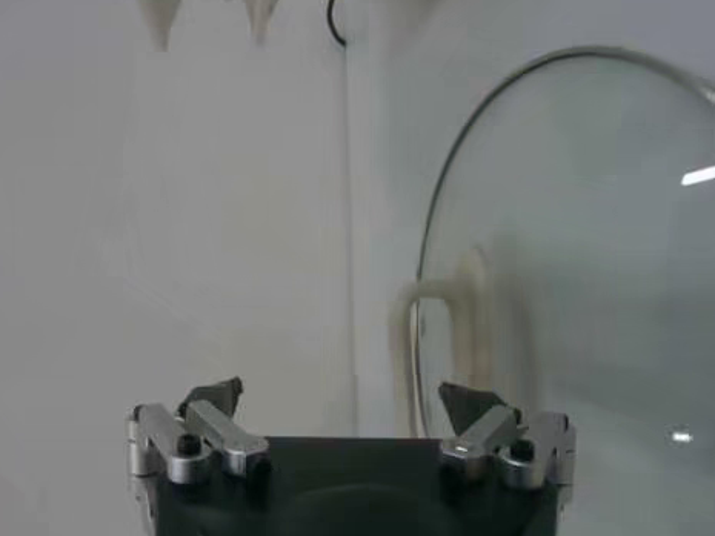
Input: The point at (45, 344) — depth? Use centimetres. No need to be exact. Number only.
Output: 54
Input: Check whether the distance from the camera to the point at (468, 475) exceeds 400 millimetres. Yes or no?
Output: No.
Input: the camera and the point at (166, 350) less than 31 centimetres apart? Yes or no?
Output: No.
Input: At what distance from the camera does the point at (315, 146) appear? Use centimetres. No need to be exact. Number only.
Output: 61
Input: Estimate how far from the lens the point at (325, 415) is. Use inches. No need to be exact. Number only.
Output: 24
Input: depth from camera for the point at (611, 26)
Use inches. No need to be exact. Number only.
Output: 8
